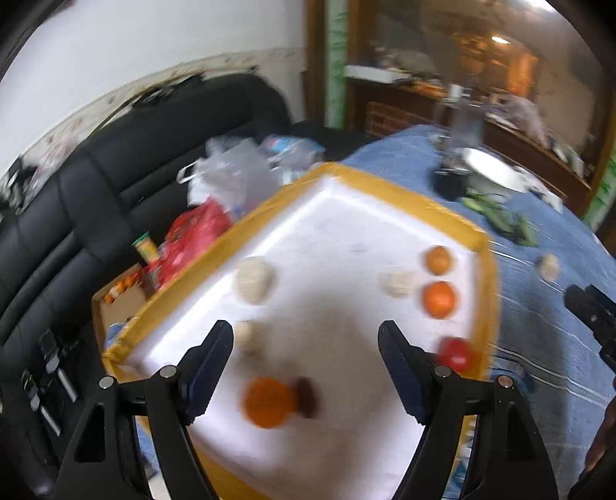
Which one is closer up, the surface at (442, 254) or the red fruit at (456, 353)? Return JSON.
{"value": "red fruit at (456, 353)"}
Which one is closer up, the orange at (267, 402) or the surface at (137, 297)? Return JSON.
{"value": "orange at (267, 402)"}
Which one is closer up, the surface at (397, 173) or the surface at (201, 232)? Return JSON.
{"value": "surface at (397, 173)"}
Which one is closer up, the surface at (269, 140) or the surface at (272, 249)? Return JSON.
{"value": "surface at (272, 249)"}
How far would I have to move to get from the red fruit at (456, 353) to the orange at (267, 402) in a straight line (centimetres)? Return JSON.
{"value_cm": 13.2}
